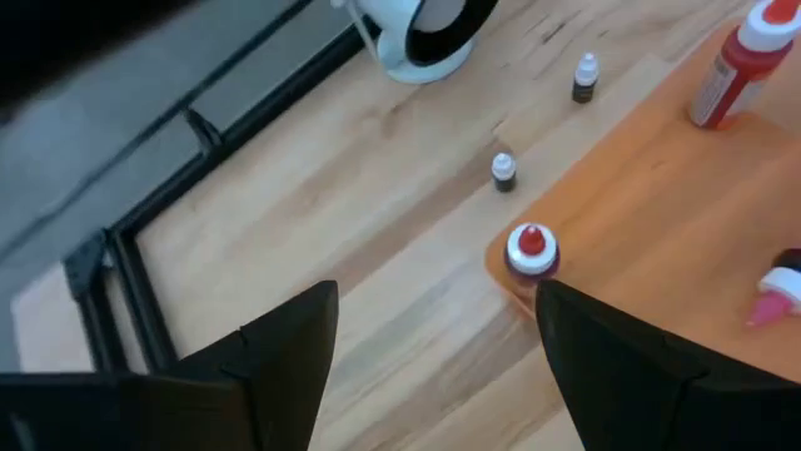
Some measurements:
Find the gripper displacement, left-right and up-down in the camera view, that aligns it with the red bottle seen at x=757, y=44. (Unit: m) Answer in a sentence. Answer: Move 0.205 metres right and 0.078 metres up.
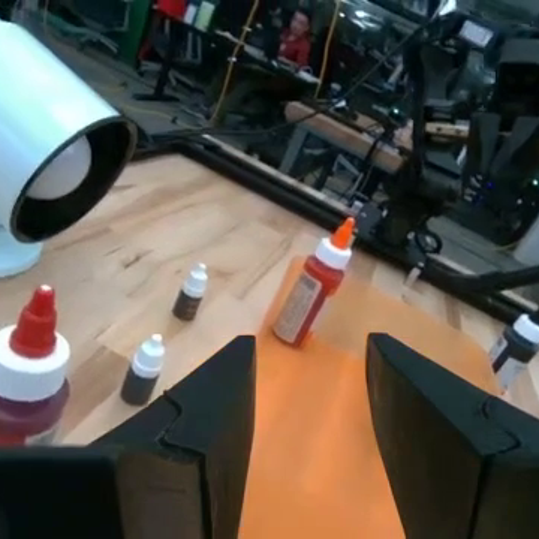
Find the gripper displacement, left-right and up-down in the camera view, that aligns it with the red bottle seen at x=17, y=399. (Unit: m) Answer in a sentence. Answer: Move 0.100 metres left and 0.044 metres down.
